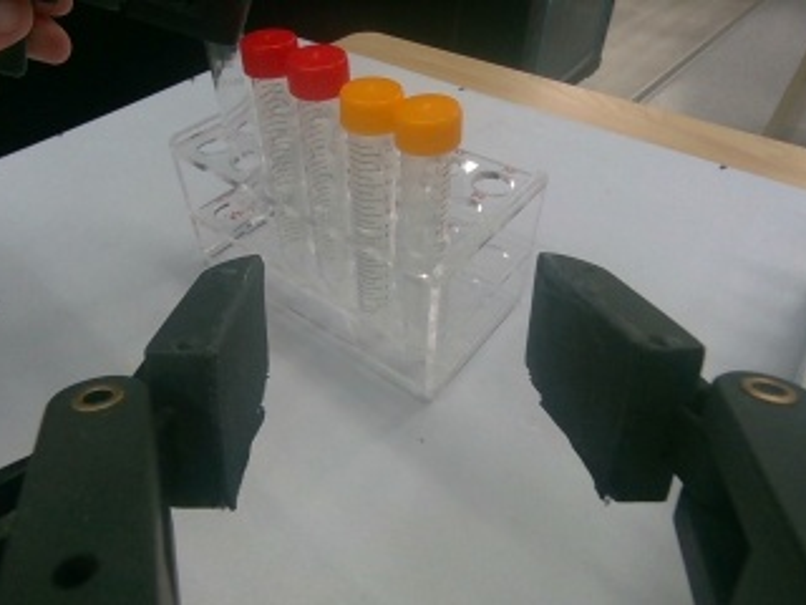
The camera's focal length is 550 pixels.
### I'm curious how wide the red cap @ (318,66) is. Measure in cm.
2.0 cm

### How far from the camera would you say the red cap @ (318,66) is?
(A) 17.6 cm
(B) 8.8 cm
A

